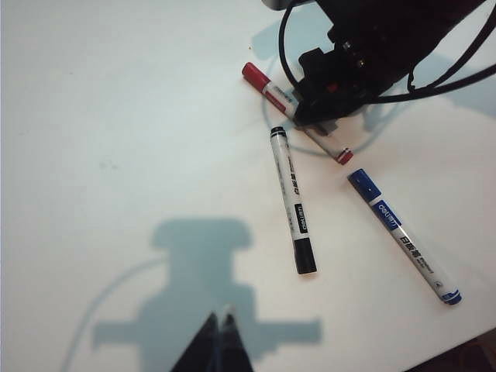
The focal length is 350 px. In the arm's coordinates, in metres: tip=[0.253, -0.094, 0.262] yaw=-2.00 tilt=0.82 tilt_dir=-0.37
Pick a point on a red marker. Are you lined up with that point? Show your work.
Red marker: at (342, 154)
Spot straight below the gripper: (258, 309)
Gap right in the image ~ 0.080 m
Gap up in the image ~ 0.145 m
Image right, in the arm's axes = (cos(yaw), sin(yaw)) = (cos(-2.00), sin(-2.00)) = (-0.416, -0.909)
Image up, in the arm's axes = (-sin(yaw), cos(yaw)) = (0.909, -0.416)
Move = gap right * image right + gap up * image up = 0.080 * (-0.416, -0.909) + 0.145 * (0.909, -0.416) = (0.099, -0.133) m
Goal = tip + move = (0.253, -0.094) + (0.099, -0.133) = (0.352, -0.227) m
Length of the move = sqrt(0.099**2 + (-0.133)**2) = 0.166 m
Lined up (within 0.02 m)? 0.166 >= 0.02, so no
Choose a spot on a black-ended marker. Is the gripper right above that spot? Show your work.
Black-ended marker: at (304, 255)
Spot straight below the gripper: (258, 309)
Gap right in the image ~ 0.040 m
Gap up in the image ~ 0.047 m
Image right, in the arm's axes = (cos(yaw), sin(yaw)) = (cos(-2.00), sin(-2.00)) = (-0.416, -0.909)
Image up, in the arm's axes = (-sin(yaw), cos(yaw)) = (0.909, -0.416)
Move = gap right * image right + gap up * image up = 0.040 * (-0.416, -0.909) + 0.047 * (0.909, -0.416) = (0.026, -0.056) m
Goal = tip + move = (0.253, -0.094) + (0.026, -0.056) = (0.279, -0.150) m
Length of the move = sqrt(0.026**2 + (-0.056)**2) = 0.062 m
Lined up (within 0.02 m)? 0.062 >= 0.02, so no
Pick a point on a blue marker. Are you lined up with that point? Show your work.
Blue marker: at (431, 271)
Spot straight below the gripper: (258, 309)
Gap right in the image ~ 0.153 m
Gap up in the image ~ 0.036 m
Image right, in the arm's axes = (cos(yaw), sin(yaw)) = (cos(-2.00), sin(-2.00)) = (-0.416, -0.909)
Image up, in the arm's axes = (-sin(yaw), cos(yaw)) = (0.909, -0.416)
Move = gap right * image right + gap up * image up = 0.153 * (-0.416, -0.909) + 0.036 * (0.909, -0.416) = (-0.031, -0.154) m
Goal = tip + move = (0.253, -0.094) + (-0.031, -0.154) = (0.222, -0.248) m
Length of the move = sqrt((-0.031)**2 + (-0.154)**2) = 0.157 m
Lined up (within 0.02 m)? 0.157 >= 0.02, so no
